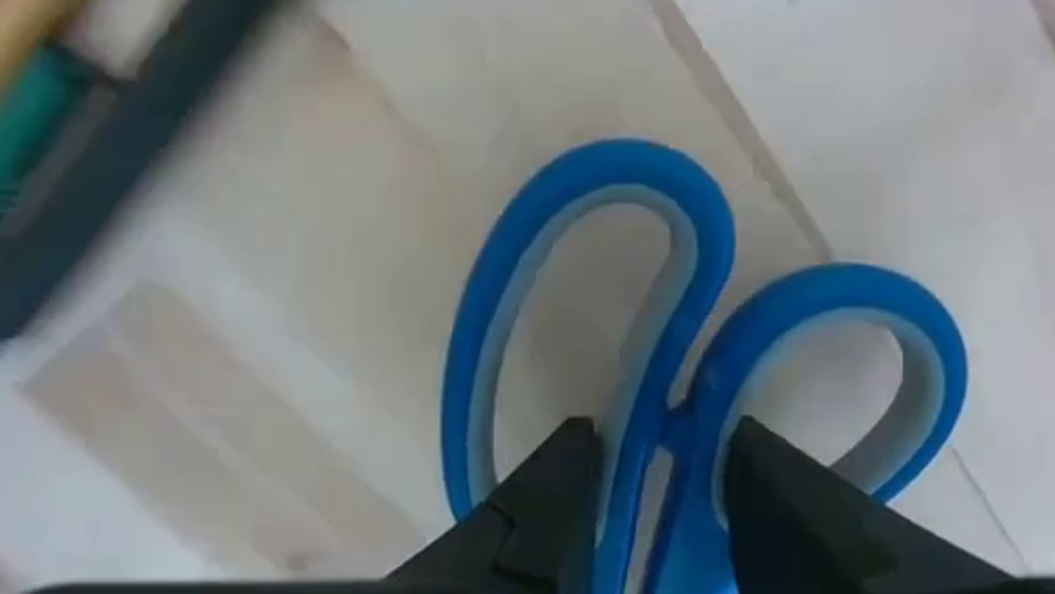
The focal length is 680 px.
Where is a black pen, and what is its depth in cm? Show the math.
Location: (232, 1)
Edge pixels: (100, 122), (153, 162)
Span in pixels = sqrt((153 - 100)^2 + (162 - 122)^2) = 66 px
Real span: about 1.0 cm
Distance = focal length * real span / span in pixels = 680 * 1.0 / 66 = 10.3 cm
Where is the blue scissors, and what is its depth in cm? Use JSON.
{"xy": [607, 174], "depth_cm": 8.7}
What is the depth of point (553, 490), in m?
0.077
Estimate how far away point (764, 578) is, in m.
0.080
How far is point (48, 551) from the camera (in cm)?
13.8
